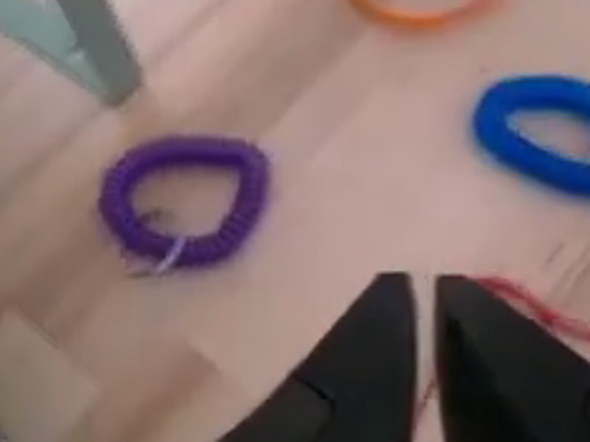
The physical width of the purple coil near (x=164, y=154) comes out to 0.054 m.
From the lens, the purple coil near (x=164, y=154) is about 0.269 m away.
